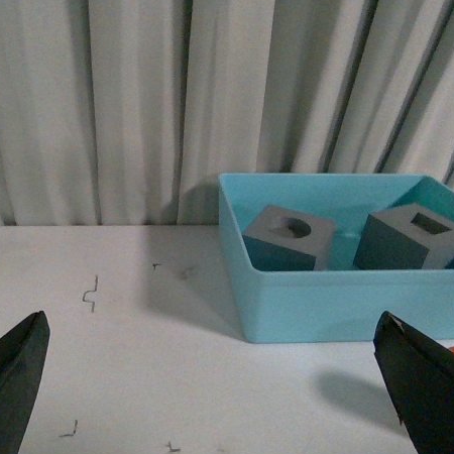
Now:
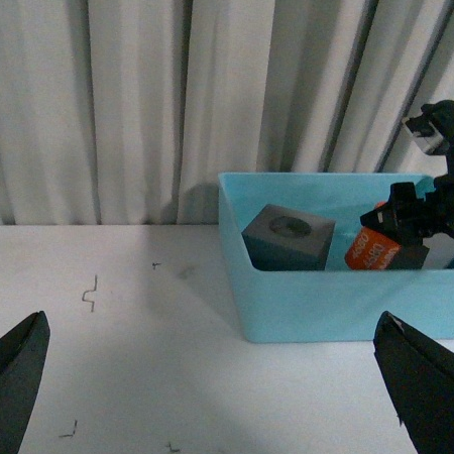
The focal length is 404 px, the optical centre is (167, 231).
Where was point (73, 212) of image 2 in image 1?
[73, 213]
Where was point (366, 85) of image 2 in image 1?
[366, 85]
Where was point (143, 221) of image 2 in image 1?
[144, 222]
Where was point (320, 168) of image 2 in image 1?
[320, 169]
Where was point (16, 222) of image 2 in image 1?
[17, 223]
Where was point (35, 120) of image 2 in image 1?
[36, 121]
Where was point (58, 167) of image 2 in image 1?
[58, 168]
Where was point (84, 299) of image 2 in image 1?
[84, 299]
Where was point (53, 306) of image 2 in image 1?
[53, 306]
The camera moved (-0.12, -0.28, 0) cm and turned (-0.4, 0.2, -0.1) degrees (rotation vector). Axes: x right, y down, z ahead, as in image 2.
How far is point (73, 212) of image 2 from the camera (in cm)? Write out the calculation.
Same point in image 1: (73, 213)
Lens distortion: small
Without the rotation = (73, 213) rotated by (0.4, -0.2, 0.1) degrees = (72, 210)
Disparity in y = 210 - 212 = -2 px, too small to triangulate
Depth by eye ≈ 63.0 cm
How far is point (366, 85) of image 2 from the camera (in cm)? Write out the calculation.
Same point in image 1: (366, 85)
Lens distortion: small
Without the rotation = (366, 85) rotated by (0.4, -0.2, 0.1) degrees = (365, 82)
Disparity in y = 82 - 85 = -3 px, too small to triangulate
Depth by eye ≈ 52.6 cm
